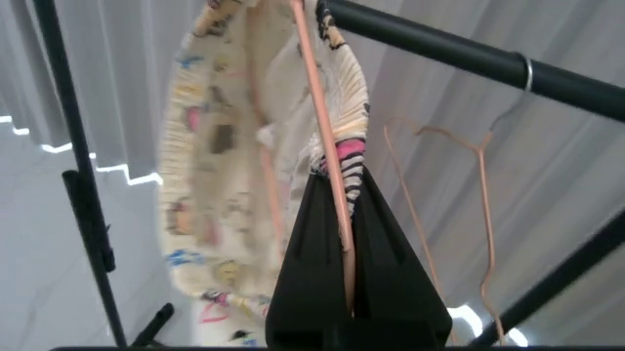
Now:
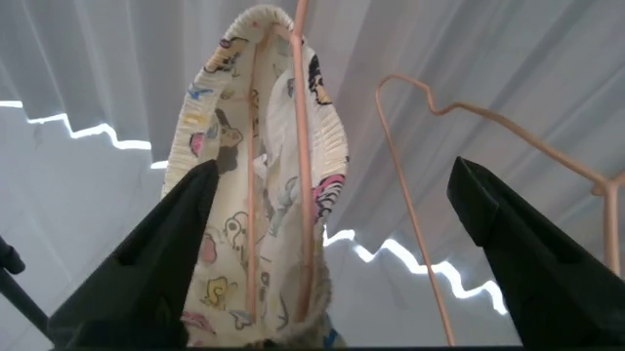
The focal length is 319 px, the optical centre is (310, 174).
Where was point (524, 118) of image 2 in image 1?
[515, 164]
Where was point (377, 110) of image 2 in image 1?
[391, 159]
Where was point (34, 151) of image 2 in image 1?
[101, 193]
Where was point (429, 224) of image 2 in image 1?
[443, 264]
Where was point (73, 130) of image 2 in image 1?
[133, 176]
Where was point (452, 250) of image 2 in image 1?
[468, 290]
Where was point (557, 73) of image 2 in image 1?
[535, 127]
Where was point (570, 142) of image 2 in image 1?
[558, 184]
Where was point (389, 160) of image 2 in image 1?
[403, 202]
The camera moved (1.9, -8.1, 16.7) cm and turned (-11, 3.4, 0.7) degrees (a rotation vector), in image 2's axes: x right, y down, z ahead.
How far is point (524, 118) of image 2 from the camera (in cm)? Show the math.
In image 1: (515, 164)
Lens distortion: small
Without the rotation = (515, 164) rotated by (11, -3.4, -0.7) degrees = (493, 101)
Shift in x = 493 − 524 = -31 px
Pixels from centre = 493 − 310 = 183 px
Depth = (focal length × move right − pixels from centre × move ahead) ÷ shift = (319 × 1.9 − 183 × 16.7) ÷ (-31) = (606.1 − 3056.1) ÷ (-31) = -2450 ÷ (-31) = 79.0 cm
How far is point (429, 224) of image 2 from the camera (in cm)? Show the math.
In image 1: (443, 264)
Lens distortion: small
Without the rotation = (443, 264) rotated by (11, -3.4, -0.7) degrees = (418, 198)
Shift in y = 198 − 224 = -26 px
Pixels from centre = 198 − 174 = 24 px
Depth = (focal length × move down − pixels from centre × move ahead) ÷ shift = (319 × (-8.1) − 24 × 16.7) ÷ (-26) = (-2583.9 − 400.8) ÷ (-26) = -2984.7 ÷ (-26) = 114.8 cm
